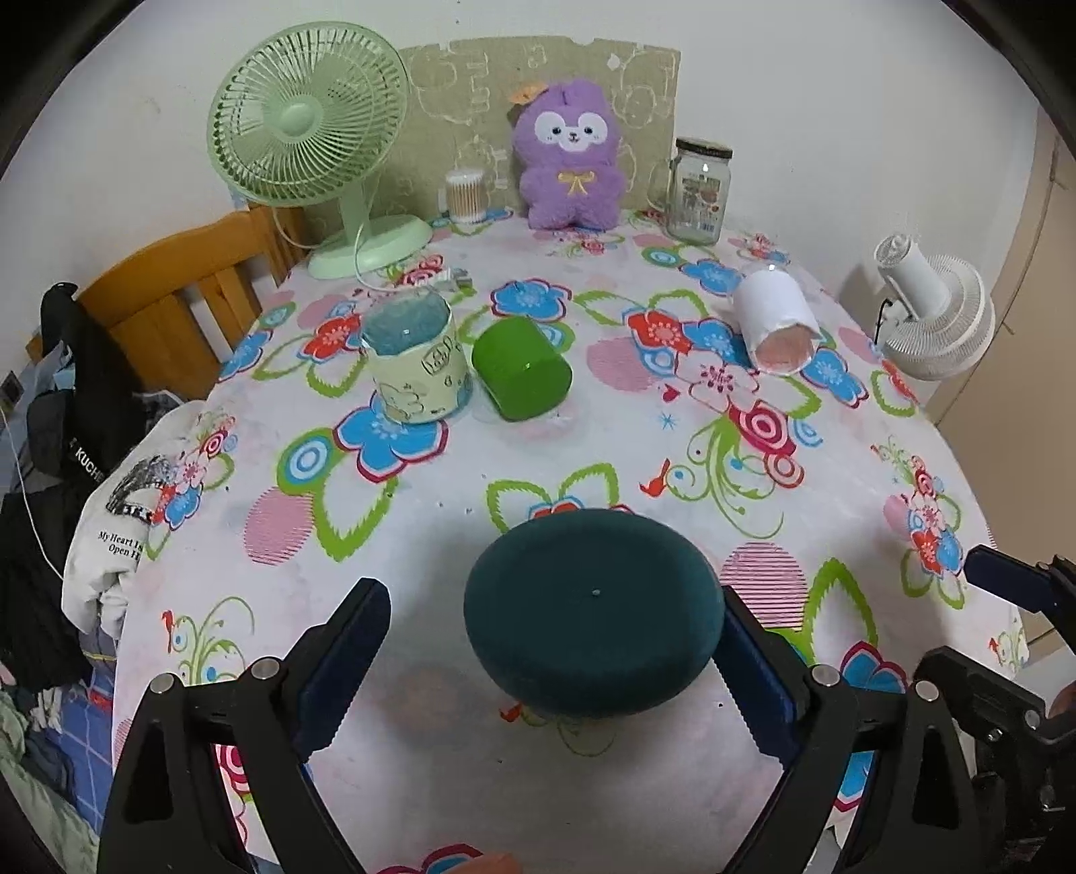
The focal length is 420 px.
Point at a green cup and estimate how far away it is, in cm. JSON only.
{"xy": [524, 374], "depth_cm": 23.9}
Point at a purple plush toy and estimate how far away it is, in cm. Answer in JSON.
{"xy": [565, 138], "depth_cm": 39.3}
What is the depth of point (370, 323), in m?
0.23
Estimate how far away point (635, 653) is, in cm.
8.2
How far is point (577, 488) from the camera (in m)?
0.24
